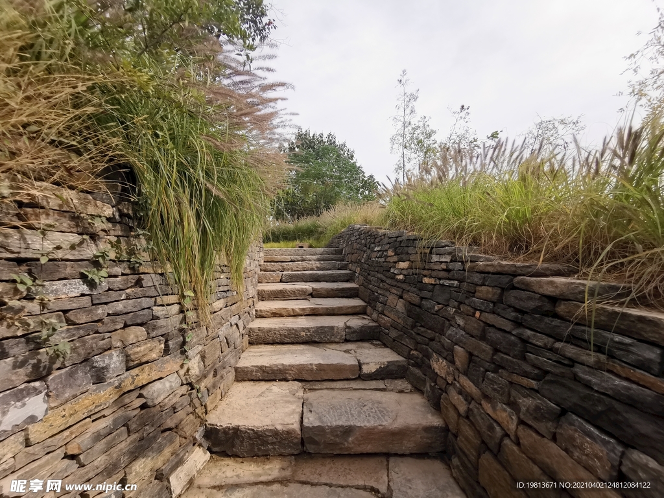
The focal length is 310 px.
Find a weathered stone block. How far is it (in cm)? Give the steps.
Position in the image: (522, 269)
Edge pixels: (466, 266), (575, 270)
Span in the image = sqrt((575 - 466)^2 + (270 - 266)^2) = 109 px
Actual span: about 54.4 cm
Depth = focal length * actual span / span in the image = 310 * 54.4 / 109 = 154.7 cm
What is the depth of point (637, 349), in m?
1.13
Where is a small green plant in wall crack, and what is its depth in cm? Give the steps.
Position in the image: (47, 336)
Edge pixels: (43, 319), (63, 359)
Span in the image = sqrt((63 - 43)^2 + (359 - 319)^2) = 45 px
Actual span: about 18.3 cm
Depth = focal length * actual span / span in the image = 310 * 18.3 / 45 = 126.1 cm
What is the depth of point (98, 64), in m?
1.41
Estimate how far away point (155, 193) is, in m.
1.55
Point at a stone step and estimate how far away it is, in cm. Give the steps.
Position in the image: (320, 362)
Edge pixels: (235, 366), (406, 361)
Span in the image = sqrt((406 - 235)^2 + (366 - 361)^2) = 171 px
Actual span: about 135.3 cm
Depth = focal length * actual span / span in the image = 310 * 135.3 / 171 = 245.3 cm
